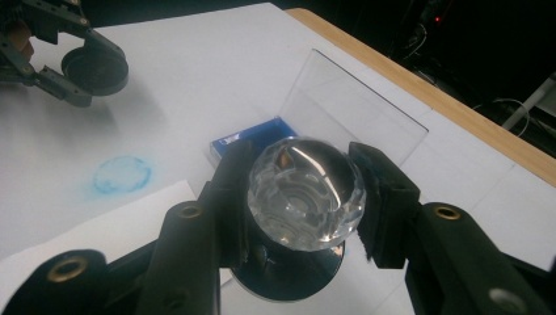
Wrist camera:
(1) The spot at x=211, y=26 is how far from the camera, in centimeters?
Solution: Approximately 48.6 centimeters
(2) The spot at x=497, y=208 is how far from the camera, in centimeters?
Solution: Approximately 29.8 centimeters
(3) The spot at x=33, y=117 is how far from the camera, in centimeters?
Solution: Approximately 29.7 centimeters
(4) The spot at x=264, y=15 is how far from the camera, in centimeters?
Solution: Approximately 54.5 centimeters
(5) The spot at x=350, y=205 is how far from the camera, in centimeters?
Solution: Approximately 8.5 centimeters
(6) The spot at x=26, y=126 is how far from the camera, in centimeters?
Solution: Approximately 28.7 centimeters
